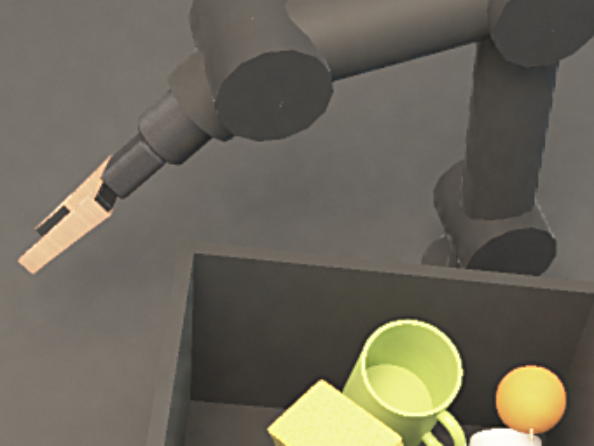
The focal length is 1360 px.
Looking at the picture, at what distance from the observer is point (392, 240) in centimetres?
150.0

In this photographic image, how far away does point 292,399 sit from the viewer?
1.32 m

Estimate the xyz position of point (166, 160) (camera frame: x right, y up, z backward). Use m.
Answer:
(-0.109, 0.053, -1.168)

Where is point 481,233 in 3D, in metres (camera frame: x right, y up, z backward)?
(0.180, -0.010, -1.318)

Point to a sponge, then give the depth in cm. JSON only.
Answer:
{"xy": [339, 445], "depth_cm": 107.1}

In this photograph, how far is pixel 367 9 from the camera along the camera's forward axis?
111.1cm

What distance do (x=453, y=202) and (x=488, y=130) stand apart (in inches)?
5.49

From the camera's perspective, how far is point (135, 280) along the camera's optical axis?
143.4 cm

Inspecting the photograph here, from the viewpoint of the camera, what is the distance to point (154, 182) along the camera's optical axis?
1532 millimetres

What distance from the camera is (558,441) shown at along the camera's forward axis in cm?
127.0

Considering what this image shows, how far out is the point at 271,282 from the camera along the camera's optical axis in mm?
1195

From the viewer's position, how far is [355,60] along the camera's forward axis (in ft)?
3.68

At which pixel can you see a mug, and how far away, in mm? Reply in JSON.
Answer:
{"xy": [409, 383], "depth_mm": 1205}
